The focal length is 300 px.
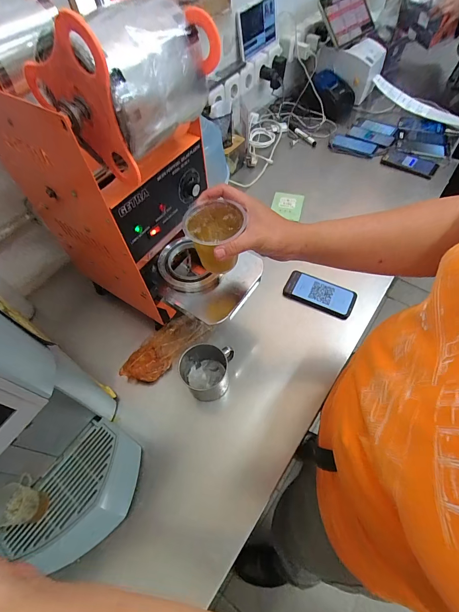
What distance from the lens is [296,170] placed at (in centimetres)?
103.9

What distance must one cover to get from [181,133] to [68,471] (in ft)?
1.932

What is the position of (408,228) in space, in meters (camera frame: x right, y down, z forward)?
(0.247, -0.107, 0.416)

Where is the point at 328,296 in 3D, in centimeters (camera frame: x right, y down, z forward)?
(23.9, -2.3, 72.9)

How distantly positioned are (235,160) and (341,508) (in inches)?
38.30

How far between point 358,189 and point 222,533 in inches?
44.06

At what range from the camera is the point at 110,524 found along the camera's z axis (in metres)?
0.497

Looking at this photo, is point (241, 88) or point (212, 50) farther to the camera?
point (241, 88)

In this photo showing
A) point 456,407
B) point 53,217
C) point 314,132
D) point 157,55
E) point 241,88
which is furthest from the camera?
point 314,132

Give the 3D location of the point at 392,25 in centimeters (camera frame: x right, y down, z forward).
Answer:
(62.4, -107.5, 115.3)

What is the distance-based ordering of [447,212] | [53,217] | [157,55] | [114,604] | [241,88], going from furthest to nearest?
[241,88], [53,217], [447,212], [157,55], [114,604]

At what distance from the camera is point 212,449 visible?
83.1 centimetres

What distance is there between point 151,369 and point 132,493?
8.79 inches

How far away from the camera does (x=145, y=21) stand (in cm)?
31.4

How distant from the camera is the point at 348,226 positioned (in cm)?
43.1

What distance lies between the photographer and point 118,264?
0.541 meters

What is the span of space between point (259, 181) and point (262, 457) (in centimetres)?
85.5

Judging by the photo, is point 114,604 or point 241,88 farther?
point 241,88

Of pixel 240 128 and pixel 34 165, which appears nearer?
pixel 34 165

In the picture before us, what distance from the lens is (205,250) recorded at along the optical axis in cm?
42.7

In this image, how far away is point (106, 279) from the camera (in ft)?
2.143

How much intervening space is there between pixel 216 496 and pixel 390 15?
69.16 inches

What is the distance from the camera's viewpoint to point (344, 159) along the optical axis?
1.027m
